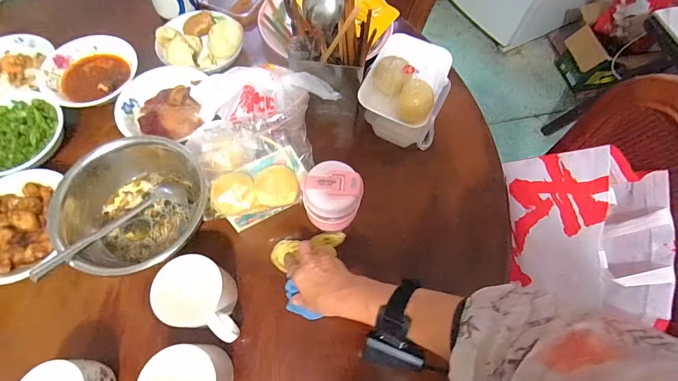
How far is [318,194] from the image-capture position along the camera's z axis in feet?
1.524

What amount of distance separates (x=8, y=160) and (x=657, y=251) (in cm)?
117.9

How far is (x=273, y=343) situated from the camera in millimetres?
507

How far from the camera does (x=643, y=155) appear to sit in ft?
2.044

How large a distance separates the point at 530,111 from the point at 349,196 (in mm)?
1802

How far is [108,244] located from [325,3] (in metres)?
0.506

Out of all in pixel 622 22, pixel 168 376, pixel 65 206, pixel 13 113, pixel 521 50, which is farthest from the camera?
pixel 521 50

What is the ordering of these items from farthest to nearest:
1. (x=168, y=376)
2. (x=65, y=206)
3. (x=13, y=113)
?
(x=13, y=113)
(x=65, y=206)
(x=168, y=376)

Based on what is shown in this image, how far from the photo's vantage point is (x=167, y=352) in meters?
0.409

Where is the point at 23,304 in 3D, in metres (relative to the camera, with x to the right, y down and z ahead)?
(-0.484, 0.175, 0.522)

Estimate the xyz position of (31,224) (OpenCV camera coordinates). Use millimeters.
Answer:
(-495, 55, 548)

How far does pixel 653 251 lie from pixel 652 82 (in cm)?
30.9

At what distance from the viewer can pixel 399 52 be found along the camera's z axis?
24.94 inches

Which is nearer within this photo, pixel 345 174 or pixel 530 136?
pixel 345 174

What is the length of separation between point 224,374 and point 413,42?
25.42 inches

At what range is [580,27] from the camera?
1924 mm

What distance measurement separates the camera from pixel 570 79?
206.0cm

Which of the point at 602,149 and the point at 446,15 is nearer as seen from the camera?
the point at 602,149

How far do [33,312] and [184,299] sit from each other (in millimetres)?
275

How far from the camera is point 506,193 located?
0.649m

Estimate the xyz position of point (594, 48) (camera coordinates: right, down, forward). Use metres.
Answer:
(1.404, -0.781, 1.852)

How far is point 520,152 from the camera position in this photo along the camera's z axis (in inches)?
74.36

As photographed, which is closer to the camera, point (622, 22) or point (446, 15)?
point (622, 22)
